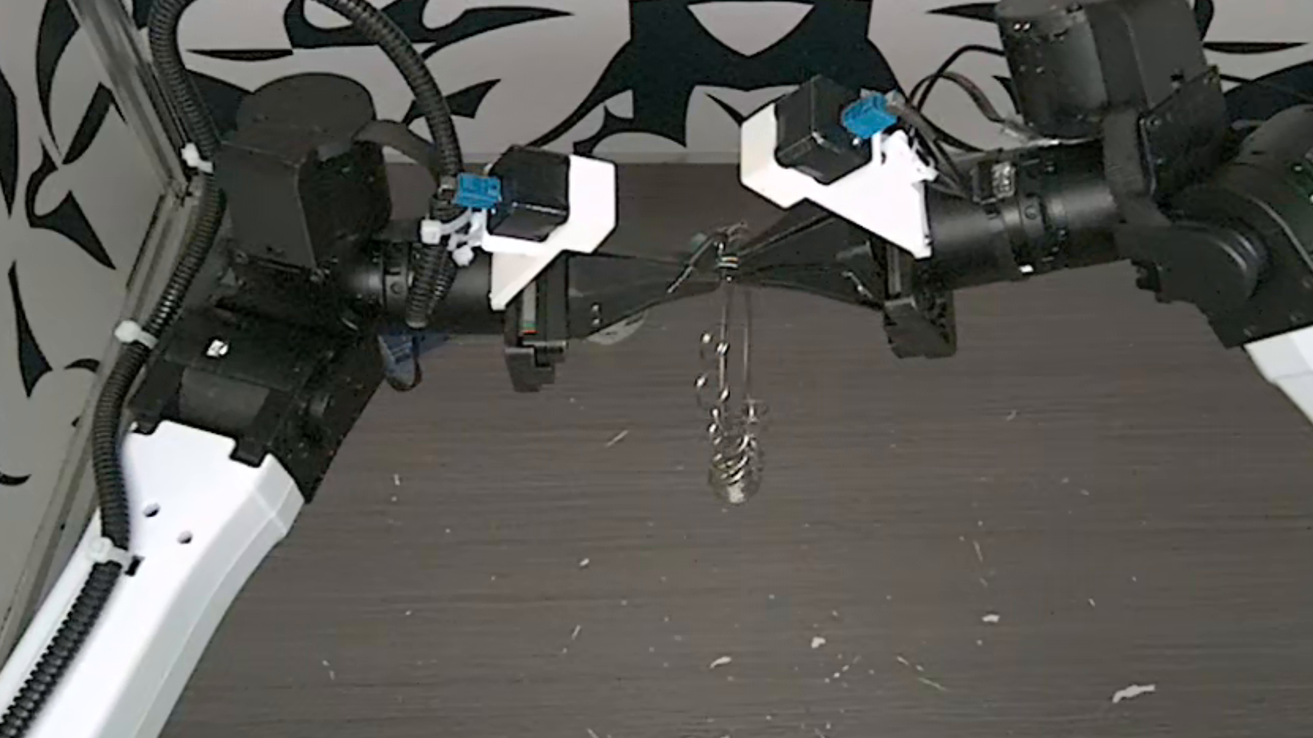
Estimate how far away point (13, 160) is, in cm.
99.7
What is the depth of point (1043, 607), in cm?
93.4
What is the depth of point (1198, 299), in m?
0.437
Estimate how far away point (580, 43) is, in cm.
116.1
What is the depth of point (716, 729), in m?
0.870
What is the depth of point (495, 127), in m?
1.239
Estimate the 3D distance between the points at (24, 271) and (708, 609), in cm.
62.9
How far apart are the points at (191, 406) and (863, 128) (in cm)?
29.3
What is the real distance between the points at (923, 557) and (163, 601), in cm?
65.7
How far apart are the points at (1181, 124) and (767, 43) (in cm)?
74.1
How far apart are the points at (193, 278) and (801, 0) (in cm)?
72.9
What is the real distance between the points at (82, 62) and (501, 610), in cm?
65.2
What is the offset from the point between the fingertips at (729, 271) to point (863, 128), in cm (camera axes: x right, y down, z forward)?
4.8, -5.4, -12.0
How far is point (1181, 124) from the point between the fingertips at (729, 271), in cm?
21.7
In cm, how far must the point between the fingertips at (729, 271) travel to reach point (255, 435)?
22.9
